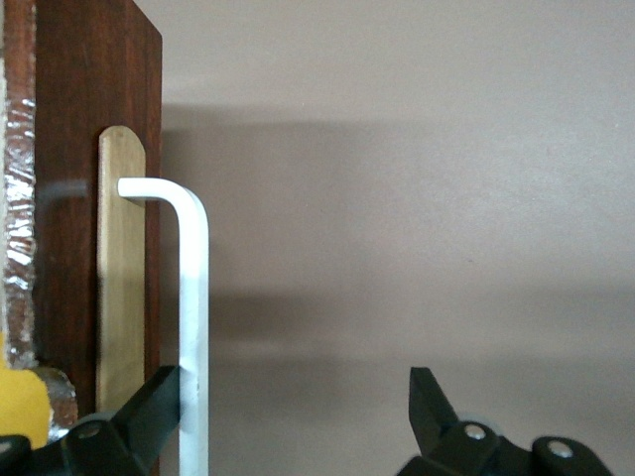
- fingertips to the yellow block seen at (25, 407): 13.2 cm.
- the white bar handle seen at (142, 188) side-to-side offset from the jaws: Left 5.8 cm.
- required vertical gripper shift to the white bar handle seen at (142, 188), wrist frame: Up 8.4 cm.
- depth reading for the white bar handle seen at (142, 188): 14.6 cm.
